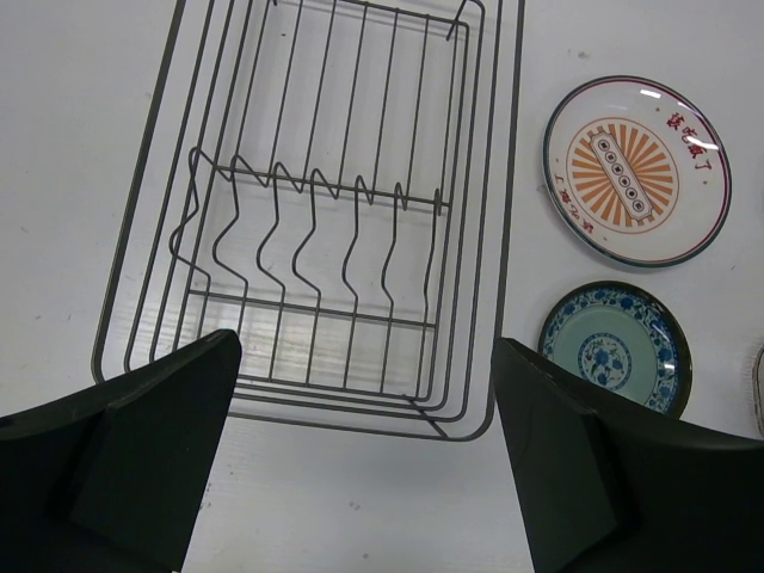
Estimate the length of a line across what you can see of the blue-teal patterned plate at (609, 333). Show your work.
Real size ≈ 14.1 cm
Opposite edges: (555, 307), (691, 370)
Size in the image = sqrt((691 - 555)^2 + (370 - 307)^2) = 150 px
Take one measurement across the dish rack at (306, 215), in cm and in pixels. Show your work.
Real size ≈ 33.7 cm
Opposite edges: (128, 199), (503, 222)
Size in the image = sqrt((503 - 128)^2 + (222 - 199)^2) = 376 px
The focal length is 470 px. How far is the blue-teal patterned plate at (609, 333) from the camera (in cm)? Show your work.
Depth = focal length * real size / size in the image = 470 * 14.1 / 150 = 44.2 cm
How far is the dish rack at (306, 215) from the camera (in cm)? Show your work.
Depth = focal length * real size / size in the image = 470 * 33.7 / 376 = 42.1 cm
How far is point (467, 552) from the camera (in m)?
0.388
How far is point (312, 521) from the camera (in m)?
0.376
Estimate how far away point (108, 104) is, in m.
0.413
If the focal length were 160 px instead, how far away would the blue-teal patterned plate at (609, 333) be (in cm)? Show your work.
Depth = focal length * real size / size in the image = 160 * 14.1 / 150 = 15.0 cm
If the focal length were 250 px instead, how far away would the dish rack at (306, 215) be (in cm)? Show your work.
Depth = focal length * real size / size in the image = 250 * 33.7 / 376 = 22.4 cm
